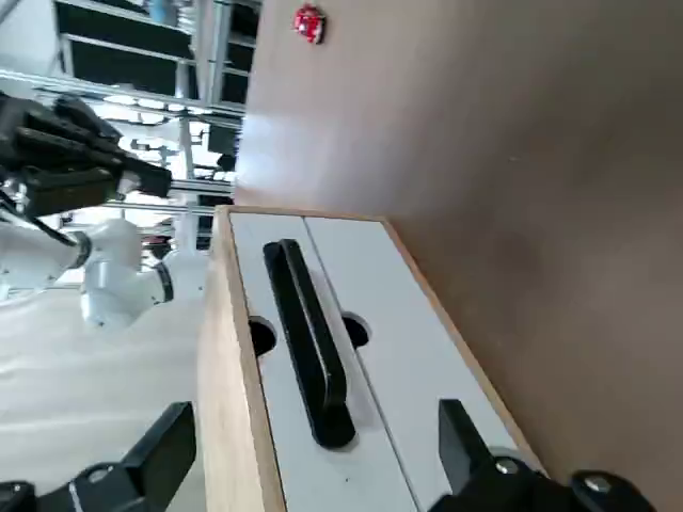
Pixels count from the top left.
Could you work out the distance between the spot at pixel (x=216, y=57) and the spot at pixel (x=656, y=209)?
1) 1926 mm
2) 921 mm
1) 1926 mm
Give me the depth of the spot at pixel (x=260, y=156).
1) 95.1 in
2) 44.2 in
2) 44.2 in
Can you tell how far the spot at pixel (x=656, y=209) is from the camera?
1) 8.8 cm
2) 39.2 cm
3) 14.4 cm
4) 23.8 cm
4) 23.8 cm
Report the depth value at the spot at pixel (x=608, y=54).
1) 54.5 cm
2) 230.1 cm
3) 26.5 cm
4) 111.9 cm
3) 26.5 cm
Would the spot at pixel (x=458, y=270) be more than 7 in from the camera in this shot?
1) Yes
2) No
1) Yes
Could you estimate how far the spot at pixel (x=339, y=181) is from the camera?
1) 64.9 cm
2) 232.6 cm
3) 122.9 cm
1) 64.9 cm
